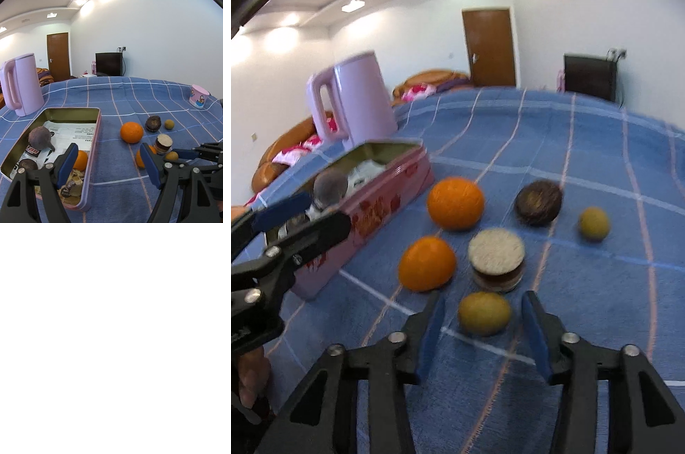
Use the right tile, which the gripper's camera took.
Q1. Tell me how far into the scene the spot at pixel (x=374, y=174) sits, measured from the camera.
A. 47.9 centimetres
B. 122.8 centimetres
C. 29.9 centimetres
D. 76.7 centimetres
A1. C.

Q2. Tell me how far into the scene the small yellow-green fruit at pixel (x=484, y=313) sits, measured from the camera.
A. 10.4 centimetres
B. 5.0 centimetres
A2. A.

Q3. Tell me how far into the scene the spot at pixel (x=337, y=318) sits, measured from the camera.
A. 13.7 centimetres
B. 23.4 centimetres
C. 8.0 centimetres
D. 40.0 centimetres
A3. A.

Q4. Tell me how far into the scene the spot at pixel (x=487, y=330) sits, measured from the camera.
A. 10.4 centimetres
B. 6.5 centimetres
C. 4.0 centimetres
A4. A.

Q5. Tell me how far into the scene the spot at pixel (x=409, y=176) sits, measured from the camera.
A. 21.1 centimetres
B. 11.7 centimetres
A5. A.

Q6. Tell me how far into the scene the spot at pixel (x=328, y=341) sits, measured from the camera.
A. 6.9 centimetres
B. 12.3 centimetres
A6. B.

